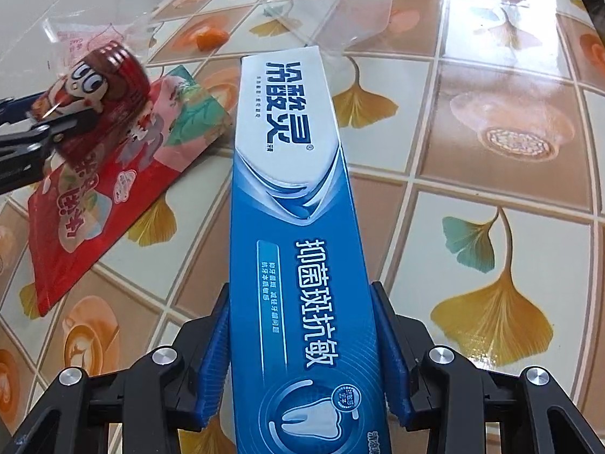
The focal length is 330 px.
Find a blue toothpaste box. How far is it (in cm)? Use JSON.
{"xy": [311, 415], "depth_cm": 8.1}
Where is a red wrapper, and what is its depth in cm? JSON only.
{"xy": [83, 206], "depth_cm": 21.3}
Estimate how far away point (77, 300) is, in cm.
17.6
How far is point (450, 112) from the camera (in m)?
0.165
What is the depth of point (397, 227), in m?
0.143
